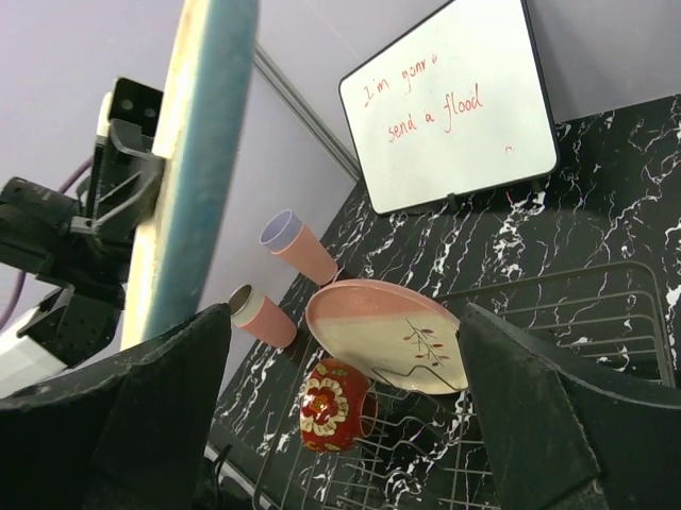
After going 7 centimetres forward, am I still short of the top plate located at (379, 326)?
Yes

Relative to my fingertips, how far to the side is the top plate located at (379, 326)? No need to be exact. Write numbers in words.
Right four centimetres

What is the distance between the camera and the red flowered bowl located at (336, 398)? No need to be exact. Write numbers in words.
Forty-eight centimetres

